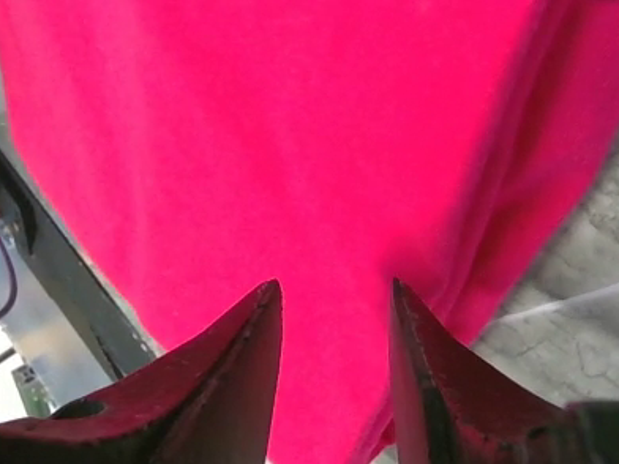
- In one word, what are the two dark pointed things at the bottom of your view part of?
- Gripper
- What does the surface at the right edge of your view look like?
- It is mottled grey, with a pale line running across it.
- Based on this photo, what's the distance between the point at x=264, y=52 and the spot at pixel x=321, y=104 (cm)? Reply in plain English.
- Between the point at x=264, y=52 and the spot at pixel x=321, y=104, the distance is 2.1 cm.
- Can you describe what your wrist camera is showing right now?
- A bright pinkish-red piece of fabric lies over a mottled grey surface, with two dark gripper fingers reaching in from the bottom.
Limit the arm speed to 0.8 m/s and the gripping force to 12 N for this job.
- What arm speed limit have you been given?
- 0.8 m/s
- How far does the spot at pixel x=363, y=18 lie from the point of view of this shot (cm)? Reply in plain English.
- The depth at the spot at pixel x=363, y=18 is 12.5 cm.
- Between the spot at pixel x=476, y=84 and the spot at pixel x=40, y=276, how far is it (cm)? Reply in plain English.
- The spot at pixel x=40, y=276 and the spot at pixel x=476, y=84 are 55.9 cm apart.
